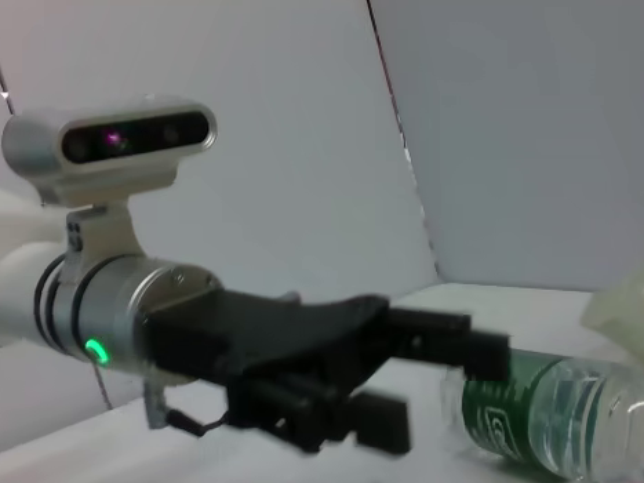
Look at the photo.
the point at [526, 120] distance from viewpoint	79 centimetres.
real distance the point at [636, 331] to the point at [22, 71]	62 centimetres.
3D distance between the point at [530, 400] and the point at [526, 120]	43 centimetres.
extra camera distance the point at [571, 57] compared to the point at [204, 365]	36 centimetres.
